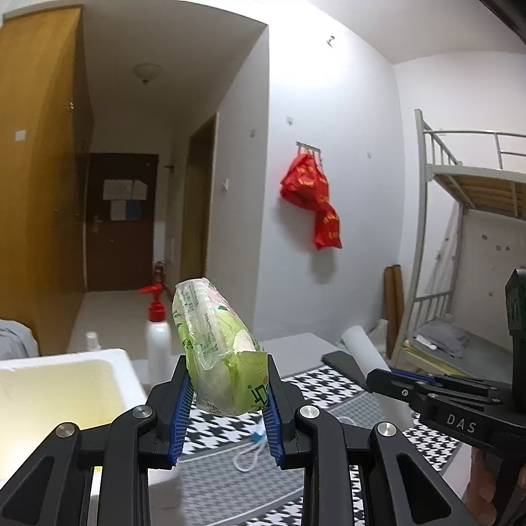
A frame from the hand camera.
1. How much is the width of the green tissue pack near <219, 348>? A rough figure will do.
approximately 3 cm
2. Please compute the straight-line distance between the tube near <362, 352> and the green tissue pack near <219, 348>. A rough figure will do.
approximately 16 cm
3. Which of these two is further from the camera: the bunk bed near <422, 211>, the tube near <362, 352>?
the bunk bed
